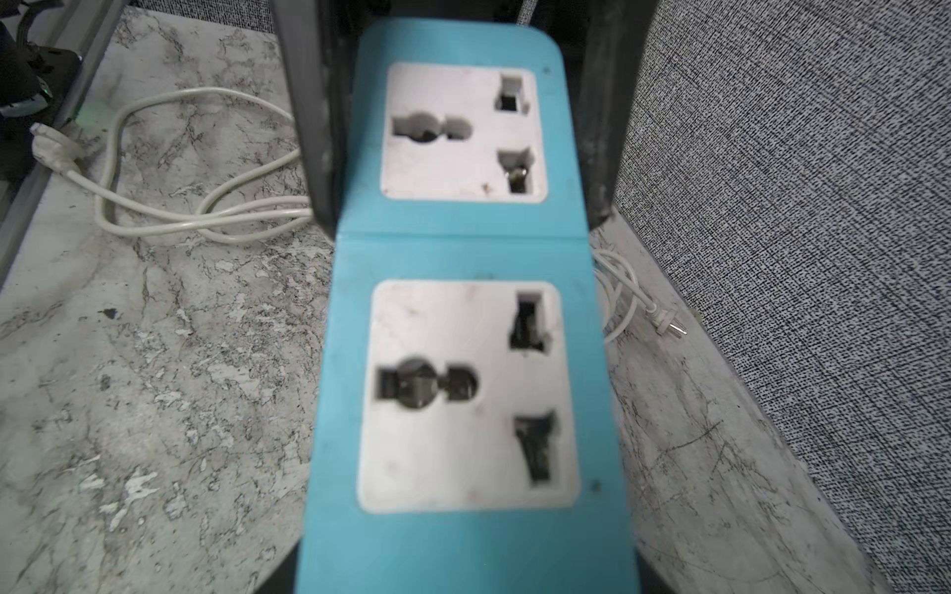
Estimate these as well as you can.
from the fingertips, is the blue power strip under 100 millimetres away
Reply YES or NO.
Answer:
YES
